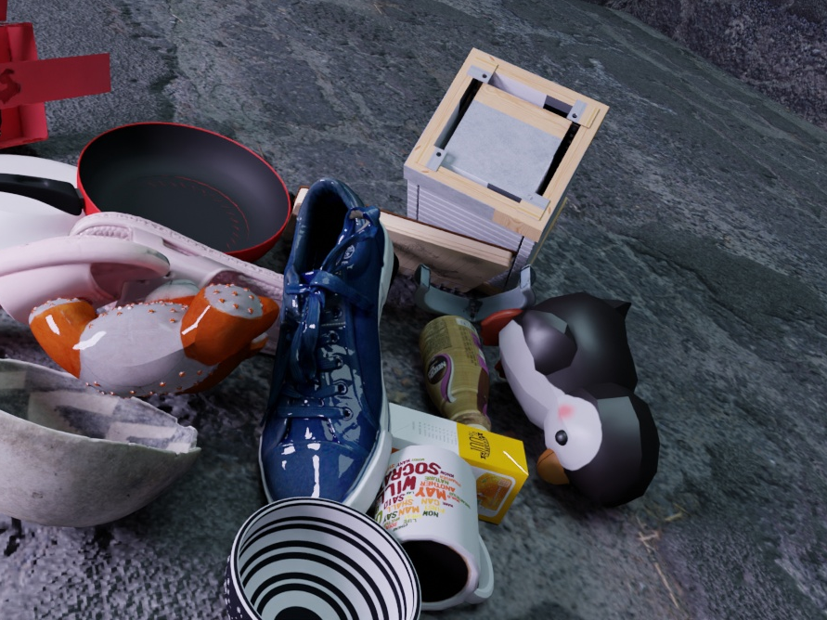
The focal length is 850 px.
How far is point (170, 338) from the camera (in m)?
0.59
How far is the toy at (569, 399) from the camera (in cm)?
75.8
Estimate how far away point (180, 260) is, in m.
0.71
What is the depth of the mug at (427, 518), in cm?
61.6
